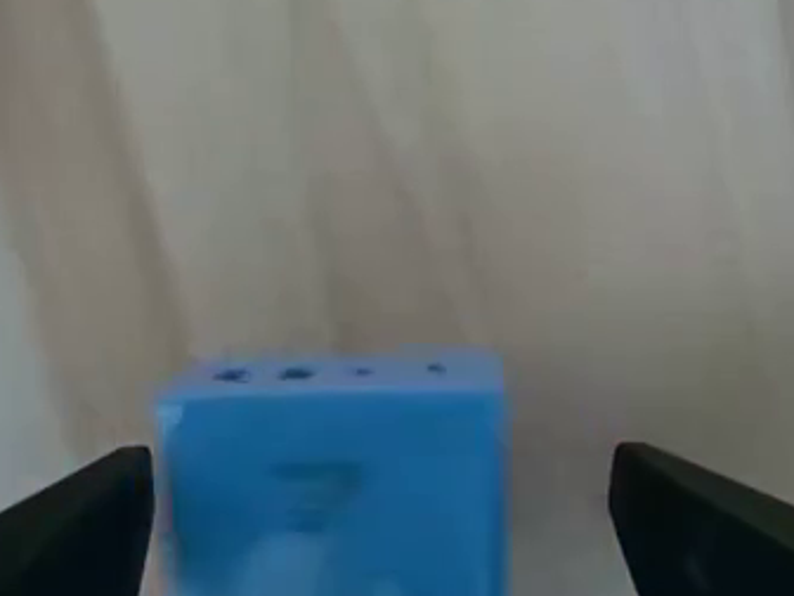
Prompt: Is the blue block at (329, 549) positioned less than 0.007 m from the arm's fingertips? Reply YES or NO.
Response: NO

